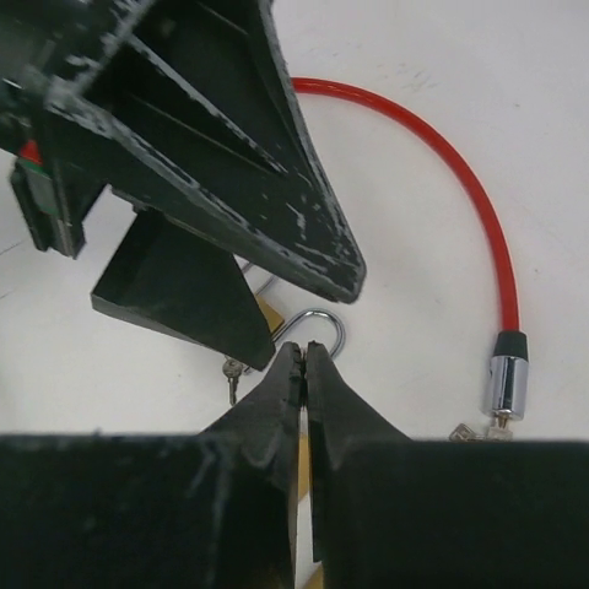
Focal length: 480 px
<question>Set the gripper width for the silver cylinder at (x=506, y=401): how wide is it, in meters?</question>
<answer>Somewhere near 0.024 meters.</answer>
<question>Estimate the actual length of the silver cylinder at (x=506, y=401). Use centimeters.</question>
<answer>Roughly 4.1 centimeters at its longest.</answer>
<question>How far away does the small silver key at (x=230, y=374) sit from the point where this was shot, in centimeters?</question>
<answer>Around 35.0 centimeters.</answer>
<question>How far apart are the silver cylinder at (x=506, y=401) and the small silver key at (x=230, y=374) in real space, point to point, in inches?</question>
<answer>7.6 inches</answer>
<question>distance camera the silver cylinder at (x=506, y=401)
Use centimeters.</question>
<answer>It's roughly 31.6 centimeters from the lens.</answer>
